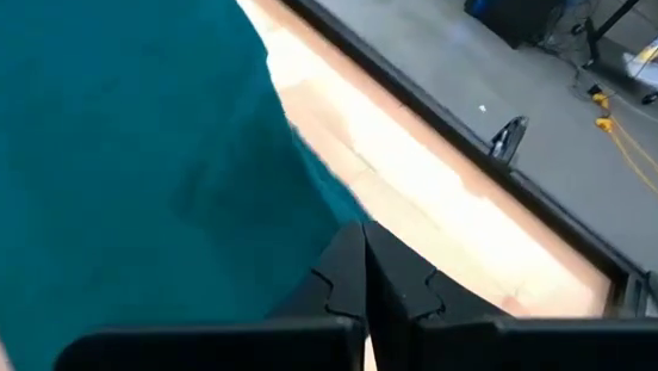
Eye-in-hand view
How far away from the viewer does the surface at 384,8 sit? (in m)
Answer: 2.246 metres.
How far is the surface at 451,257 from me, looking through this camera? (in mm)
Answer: 318 millimetres.
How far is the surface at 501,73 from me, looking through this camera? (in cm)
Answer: 229.0 centimetres.
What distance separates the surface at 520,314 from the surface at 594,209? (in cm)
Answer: 195.3 centimetres.
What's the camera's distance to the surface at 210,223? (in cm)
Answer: 22.2 centimetres.
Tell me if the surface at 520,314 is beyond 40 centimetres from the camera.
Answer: No.
